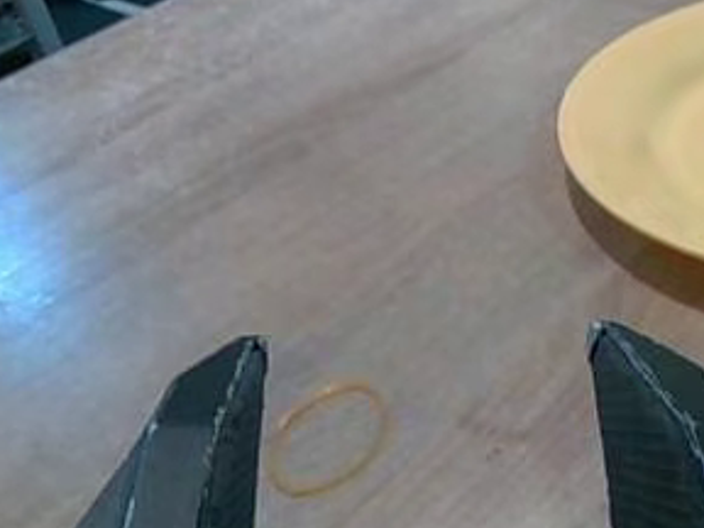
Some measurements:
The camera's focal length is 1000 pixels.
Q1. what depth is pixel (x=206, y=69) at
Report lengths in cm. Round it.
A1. The camera is 56 cm from pixel (x=206, y=69).

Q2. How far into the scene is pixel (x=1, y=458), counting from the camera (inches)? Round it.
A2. 13 in or so.

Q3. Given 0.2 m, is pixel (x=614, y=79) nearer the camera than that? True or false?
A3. false

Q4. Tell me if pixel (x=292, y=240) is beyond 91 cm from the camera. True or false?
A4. false

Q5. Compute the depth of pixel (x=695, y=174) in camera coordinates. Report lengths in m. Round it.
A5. That's 0.37 m.

